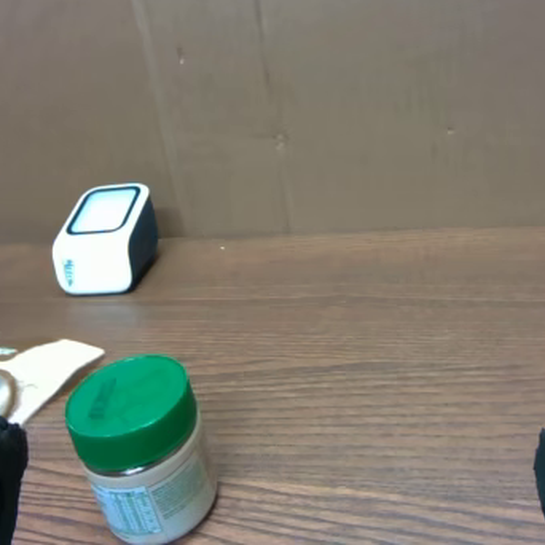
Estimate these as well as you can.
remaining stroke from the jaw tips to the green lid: 13.4 cm
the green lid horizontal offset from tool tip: 8.2 cm to the left
